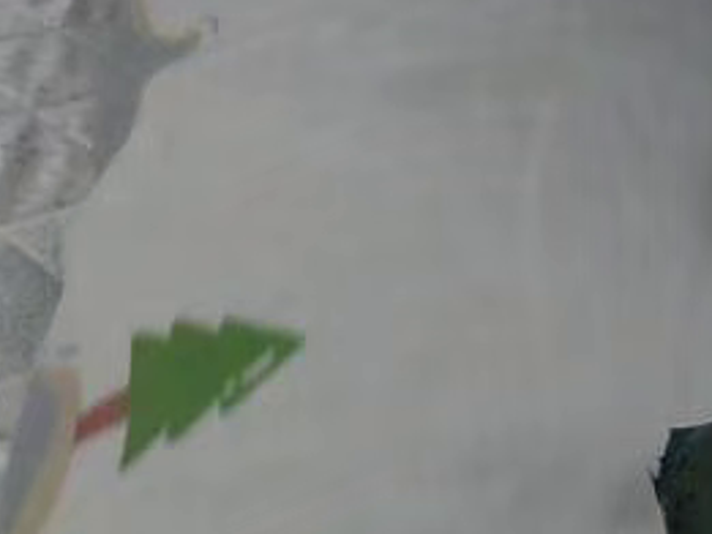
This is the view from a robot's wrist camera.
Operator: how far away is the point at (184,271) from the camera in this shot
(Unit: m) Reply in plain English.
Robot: The point at (184,271) has a depth from the camera of 0.282 meters.
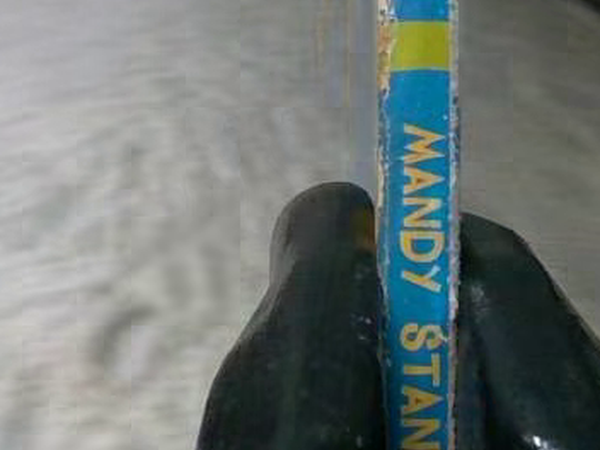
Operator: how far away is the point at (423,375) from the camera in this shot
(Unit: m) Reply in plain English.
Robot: The point at (423,375) has a depth from the camera of 0.066 meters.
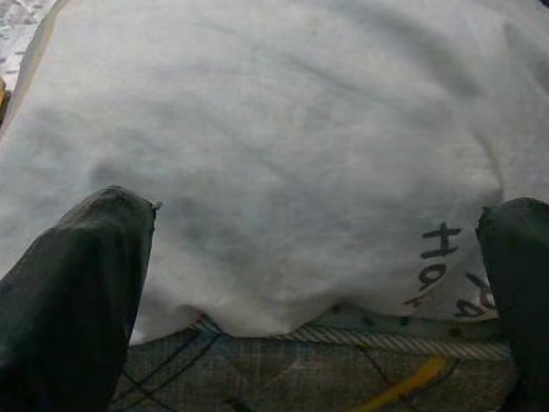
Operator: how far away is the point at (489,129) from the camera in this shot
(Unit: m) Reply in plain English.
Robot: The point at (489,129) has a depth from the camera of 0.215 meters.
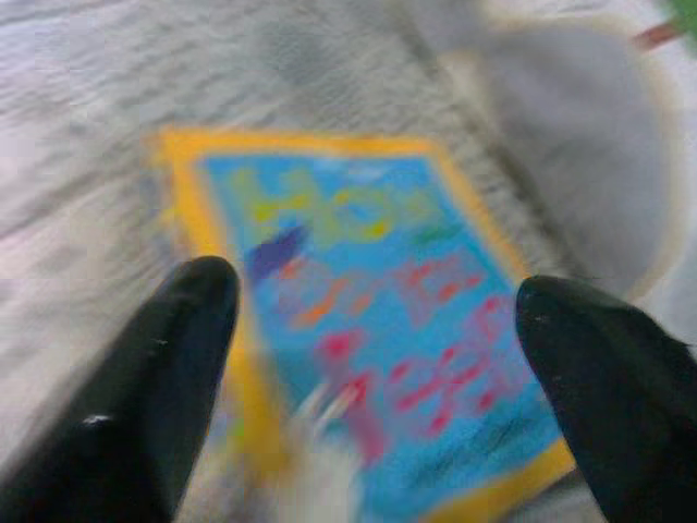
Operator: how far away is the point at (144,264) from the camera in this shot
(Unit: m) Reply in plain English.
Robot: The point at (144,264) has a depth from the camera of 0.152 meters.
